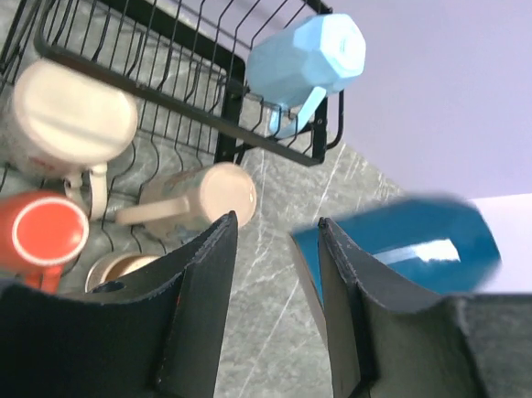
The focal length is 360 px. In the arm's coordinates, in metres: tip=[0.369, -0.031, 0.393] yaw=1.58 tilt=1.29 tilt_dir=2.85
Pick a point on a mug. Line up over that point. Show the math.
Mug: at (179, 205)
Where the gripper would land: (83, 251)
Offset right in the image ≈ 0.084 m
Offset up in the image ≈ 0.054 m
Image right, in the arm's axes = (cos(yaw), sin(yaw)) = (cos(1.58), sin(1.58)) = (-0.009, 1.000)
Image up, in the arm's axes = (-sin(yaw), cos(yaw)) = (-1.000, -0.009)
Move = offset right × image right + offset up × image up = 0.084 × (-0.009, 1.000) + 0.054 × (-1.000, -0.009) = (-0.055, 0.084) m
Goal = tip + move = (0.369, -0.031) + (-0.055, 0.084) = (0.314, 0.053) m
Length of the move = √((-0.055)² + 0.084²) = 0.100 m
Lined up to begin with (within 0.02 m)? 0.100 ≥ 0.02, so no
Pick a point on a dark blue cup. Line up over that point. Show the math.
Dark blue cup: at (436, 240)
Where the gripper would land: (83, 251)
Offset right in the image ≈ 0.089 m
Offset up in the image ≈ -0.001 m
Image right, in the arm's axes = (cos(yaw), sin(yaw)) = (cos(1.58), sin(1.58)) = (-0.009, 1.000)
Image up, in the arm's axes = (-sin(yaw), cos(yaw)) = (-1.000, -0.009)
Move = offset right × image right + offset up × image up = 0.089 × (-0.009, 1.000) + (-0.001) × (-1.000, -0.009) = (0.000, 0.089) m
Goal = tip + move = (0.369, -0.031) + (0.000, 0.089) = (0.369, 0.058) m
Length of the move = √(0.000² + 0.089²) = 0.089 m
Lined up to begin with (within 0.02 m)? 0.089 ≥ 0.02, so no
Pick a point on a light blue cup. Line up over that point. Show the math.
Light blue cup: at (309, 59)
Where the gripper would land: (83, 251)
Offset right in the image ≈ 0.109 m
Offset up in the image ≈ 0.170 m
Image right, in the arm's axes = (cos(yaw), sin(yaw)) = (cos(1.58), sin(1.58)) = (-0.009, 1.000)
Image up, in the arm's axes = (-sin(yaw), cos(yaw)) = (-1.000, -0.009)
Move = offset right × image right + offset up × image up = 0.109 × (-0.009, 1.000) + 0.170 × (-1.000, -0.009) = (-0.171, 0.107) m
Goal = tip + move = (0.369, -0.031) + (-0.171, 0.107) = (0.198, 0.076) m
Length of the move = √((-0.171)² + 0.107²) = 0.202 m
Lined up to begin with (within 0.02 m)? 0.202 ≥ 0.02, so no
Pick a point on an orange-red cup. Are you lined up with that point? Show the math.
Orange-red cup: at (43, 226)
Where the gripper would land: (83, 251)
Offset right in the image ≈ -0.034 m
Offset up in the image ≈ 0.017 m
Image right, in the arm's axes = (cos(yaw), sin(yaw)) = (cos(1.58), sin(1.58)) = (-0.009, 1.000)
Image up, in the arm's axes = (-sin(yaw), cos(yaw)) = (-1.000, -0.009)
Move = offset right × image right + offset up × image up = -0.034 × (-0.009, 1.000) + 0.017 × (-1.000, -0.009) = (-0.017, -0.034) m
Goal = tip + move = (0.369, -0.031) + (-0.017, -0.034) = (0.352, -0.065) m
Length of the move = √((-0.017)² + (-0.034)²) = 0.038 m
Lined up (within 0.02 m)? 0.038 ≥ 0.02, so no
